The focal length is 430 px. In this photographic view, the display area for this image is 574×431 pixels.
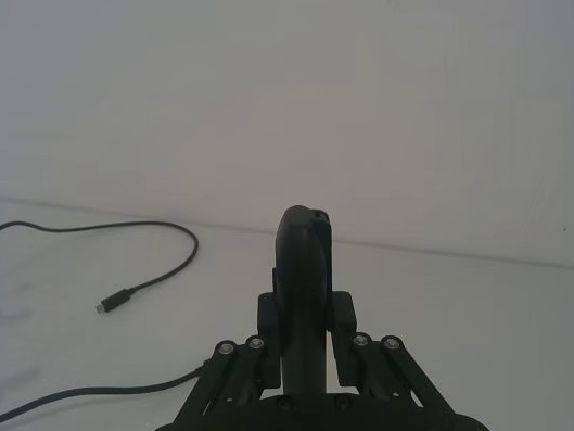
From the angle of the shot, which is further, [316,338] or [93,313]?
[93,313]

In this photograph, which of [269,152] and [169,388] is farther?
[269,152]

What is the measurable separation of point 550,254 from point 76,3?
623 mm

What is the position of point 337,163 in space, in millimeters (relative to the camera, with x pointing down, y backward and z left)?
(-62, -512, -61)

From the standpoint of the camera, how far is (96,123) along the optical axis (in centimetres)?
54.7

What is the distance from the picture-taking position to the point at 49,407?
308mm

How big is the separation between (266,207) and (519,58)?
12.79 inches

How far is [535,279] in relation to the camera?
1.535ft

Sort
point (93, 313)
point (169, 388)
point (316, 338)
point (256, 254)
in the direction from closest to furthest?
point (316, 338)
point (169, 388)
point (93, 313)
point (256, 254)

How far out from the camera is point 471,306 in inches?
16.58

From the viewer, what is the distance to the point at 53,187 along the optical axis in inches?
23.86

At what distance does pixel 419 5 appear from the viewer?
0.420m

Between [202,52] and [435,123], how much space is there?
0.271 m

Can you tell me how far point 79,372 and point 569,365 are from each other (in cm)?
41.1

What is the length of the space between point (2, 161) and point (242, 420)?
2.124 ft

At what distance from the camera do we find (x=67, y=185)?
1.971ft

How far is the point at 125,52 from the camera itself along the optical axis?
1.635 ft

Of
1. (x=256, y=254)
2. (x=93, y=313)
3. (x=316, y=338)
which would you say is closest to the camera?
(x=316, y=338)

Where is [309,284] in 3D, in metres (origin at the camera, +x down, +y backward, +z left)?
(0.025, -0.154, -0.008)

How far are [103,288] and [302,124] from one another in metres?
0.280

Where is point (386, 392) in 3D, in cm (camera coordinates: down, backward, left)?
(5.2, -12.3, -2.9)

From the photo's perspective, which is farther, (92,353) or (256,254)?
(256,254)

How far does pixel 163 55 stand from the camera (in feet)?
1.611
